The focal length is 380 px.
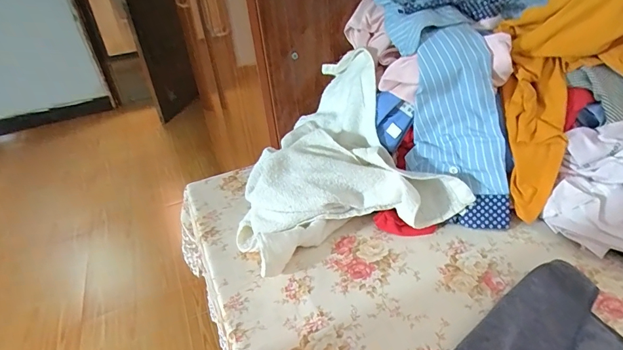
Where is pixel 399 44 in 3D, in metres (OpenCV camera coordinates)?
(0.132, -0.196, 0.573)

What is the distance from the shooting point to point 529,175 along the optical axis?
50.0 cm

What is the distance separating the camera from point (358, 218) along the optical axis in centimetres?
55.0

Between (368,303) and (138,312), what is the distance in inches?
48.48

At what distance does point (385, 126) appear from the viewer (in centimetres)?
57.6

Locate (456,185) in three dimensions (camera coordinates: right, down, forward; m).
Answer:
(0.196, 0.014, 0.517)

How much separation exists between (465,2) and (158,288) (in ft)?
4.595

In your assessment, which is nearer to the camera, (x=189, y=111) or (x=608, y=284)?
(x=608, y=284)

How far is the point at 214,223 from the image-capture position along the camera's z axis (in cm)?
58.2

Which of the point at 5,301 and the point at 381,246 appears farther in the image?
the point at 5,301

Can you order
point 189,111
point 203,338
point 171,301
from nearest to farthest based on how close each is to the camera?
point 203,338 → point 171,301 → point 189,111

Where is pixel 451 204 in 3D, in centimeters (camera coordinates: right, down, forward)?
(19.2, 4.0, 52.2)

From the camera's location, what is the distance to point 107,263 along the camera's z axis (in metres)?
1.611

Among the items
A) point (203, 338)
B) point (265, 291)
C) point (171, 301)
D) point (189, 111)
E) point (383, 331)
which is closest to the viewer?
point (383, 331)

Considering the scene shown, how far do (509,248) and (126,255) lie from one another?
1.573m

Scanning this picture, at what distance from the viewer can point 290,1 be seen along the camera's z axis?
62.9cm

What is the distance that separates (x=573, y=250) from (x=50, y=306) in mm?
1683

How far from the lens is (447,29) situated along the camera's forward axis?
0.531 metres

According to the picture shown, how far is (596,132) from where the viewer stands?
50.8 centimetres

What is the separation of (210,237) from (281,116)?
0.299 meters

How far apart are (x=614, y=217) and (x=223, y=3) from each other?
3.478ft

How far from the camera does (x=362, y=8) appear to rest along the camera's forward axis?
0.660 metres

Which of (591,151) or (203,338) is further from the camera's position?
(203,338)
